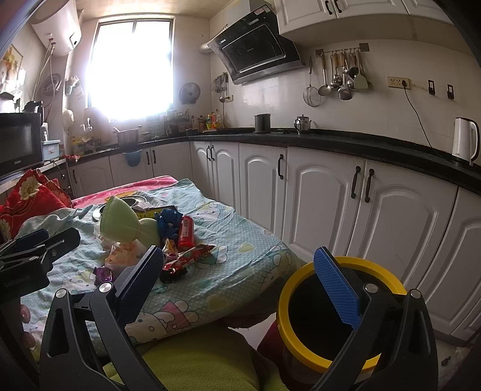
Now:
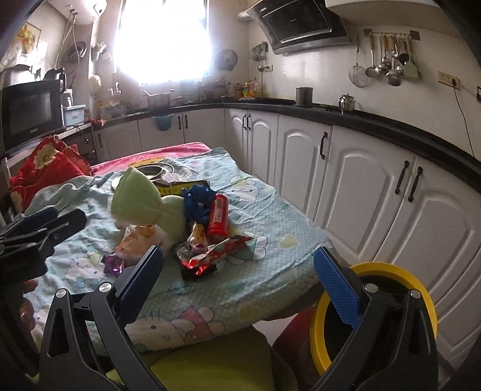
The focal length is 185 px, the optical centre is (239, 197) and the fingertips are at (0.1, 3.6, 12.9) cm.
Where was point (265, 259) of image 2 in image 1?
[226, 262]
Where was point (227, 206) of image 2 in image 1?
[192, 224]
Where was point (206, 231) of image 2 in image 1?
[177, 245]
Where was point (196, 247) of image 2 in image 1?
[169, 256]
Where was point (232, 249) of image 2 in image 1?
[199, 256]
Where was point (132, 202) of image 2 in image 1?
[116, 223]
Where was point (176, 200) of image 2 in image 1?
[151, 222]
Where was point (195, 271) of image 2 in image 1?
[170, 272]
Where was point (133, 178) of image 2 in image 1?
[116, 204]
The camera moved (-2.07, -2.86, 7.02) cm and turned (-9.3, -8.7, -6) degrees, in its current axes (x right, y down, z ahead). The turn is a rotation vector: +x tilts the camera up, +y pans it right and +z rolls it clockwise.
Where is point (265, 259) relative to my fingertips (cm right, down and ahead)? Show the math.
Match in image 1: (226, 262)
Lens distortion: small
With the camera's turn undone = (226, 262) rotated by (9.3, 8.7, 6) degrees = (249, 230)
Parallax in y = 230 - 259 = -29 px
Pixels from centre = 230 - 197 = 33 px
Depth = (focal length * move down - pixels from centre * move ahead) / parallax = (185 * (-2.86) - 33 * 7.02) / (-29) = (-529.1 - 231.66) / (-29) = -760.76 / (-29) = 26.2 cm
Right of the camera ≈ 3.9 cm
Down from the camera ≈ 9.3 cm
Offset = (right, down, depth) - fingertips = (3.9, 9.3, 26.2) - (0.1, 3.6, 12.9) = (3.8, 5.7, 13.3) cm
Between the fingers? no
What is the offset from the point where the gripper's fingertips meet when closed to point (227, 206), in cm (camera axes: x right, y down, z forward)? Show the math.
Match in image 1: (192, 224)
Lens distortion: too large to triangulate
Depth ≈ 33.5 cm
Right of the camera = (x - centre x) * depth / focal length = (227 - 239) * 33.5 / 185 = -2.2 cm
Down from the camera = (y - centre y) * depth / focal length = (206 - 197) * 33.5 / 185 = 1.6 cm
Offset = (right, down, depth) - fingertips = (-2.2, 1.6, 33.5) - (0.1, 3.6, 12.9) = (-2.3, -2.0, 20.6) cm
Between the fingers? no
